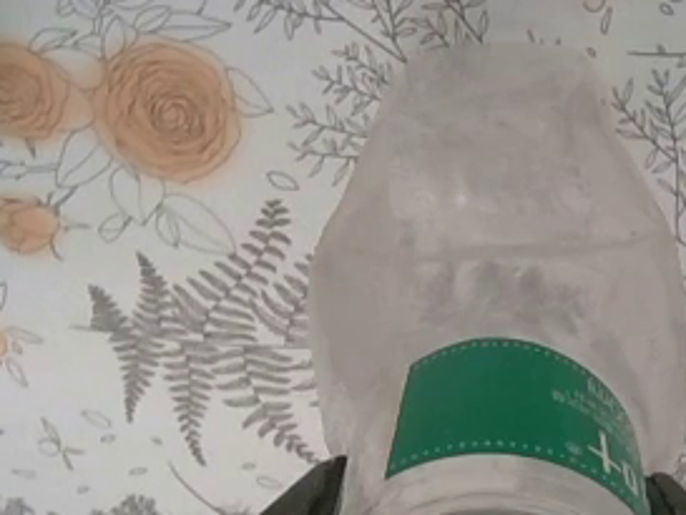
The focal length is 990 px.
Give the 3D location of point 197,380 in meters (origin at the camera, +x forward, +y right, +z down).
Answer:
(0.327, -0.046, 0.040)

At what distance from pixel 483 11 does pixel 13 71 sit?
128mm

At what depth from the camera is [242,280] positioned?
1.019ft

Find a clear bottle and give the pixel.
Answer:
(493,254)

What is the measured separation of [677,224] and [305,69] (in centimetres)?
11.7

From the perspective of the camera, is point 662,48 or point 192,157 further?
point 192,157

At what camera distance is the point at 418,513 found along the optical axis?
9.7 centimetres

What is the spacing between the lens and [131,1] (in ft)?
0.915

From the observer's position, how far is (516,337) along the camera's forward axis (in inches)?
5.08

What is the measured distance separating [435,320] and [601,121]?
15.2 cm

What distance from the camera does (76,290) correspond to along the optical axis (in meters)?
0.317

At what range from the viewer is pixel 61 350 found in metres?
0.327

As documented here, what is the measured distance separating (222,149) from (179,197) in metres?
0.020

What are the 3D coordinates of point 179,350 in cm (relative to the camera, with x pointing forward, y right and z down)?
(32.3, -5.0, 3.0)

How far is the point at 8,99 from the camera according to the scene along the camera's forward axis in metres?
0.294

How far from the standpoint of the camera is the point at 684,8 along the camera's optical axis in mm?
262
